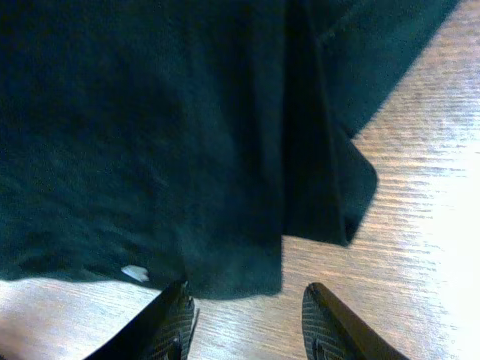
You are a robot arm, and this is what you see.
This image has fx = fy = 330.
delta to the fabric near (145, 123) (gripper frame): left by 3.5 cm / up by 4.2 cm / forward by 3.8 cm
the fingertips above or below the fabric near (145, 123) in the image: below
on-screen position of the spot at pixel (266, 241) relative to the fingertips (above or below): above
